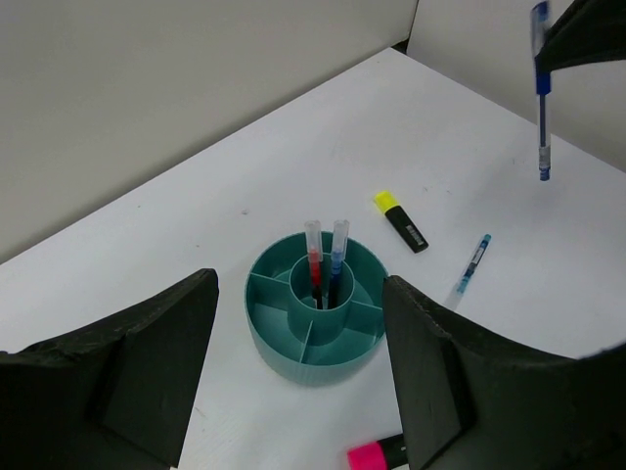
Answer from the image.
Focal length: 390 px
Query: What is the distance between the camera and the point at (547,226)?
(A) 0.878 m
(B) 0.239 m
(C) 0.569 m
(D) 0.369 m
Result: C
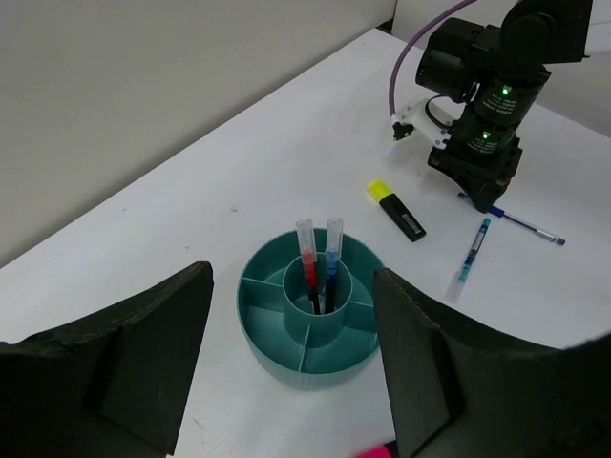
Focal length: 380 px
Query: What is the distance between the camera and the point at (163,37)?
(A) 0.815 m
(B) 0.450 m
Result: B
